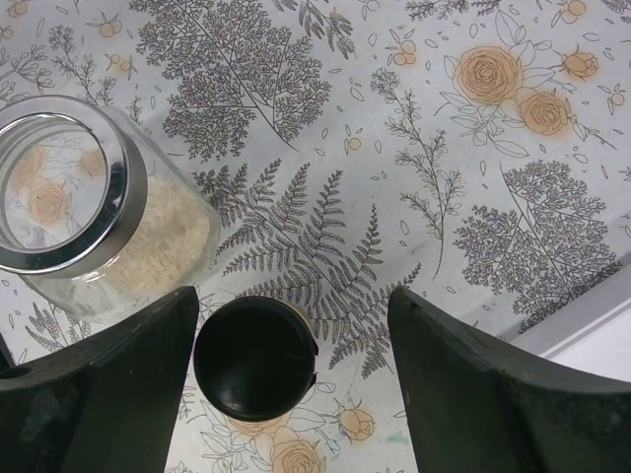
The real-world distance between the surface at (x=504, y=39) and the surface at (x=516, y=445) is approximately 27cm.
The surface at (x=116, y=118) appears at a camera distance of 26cm.
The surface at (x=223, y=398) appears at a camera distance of 14cm.
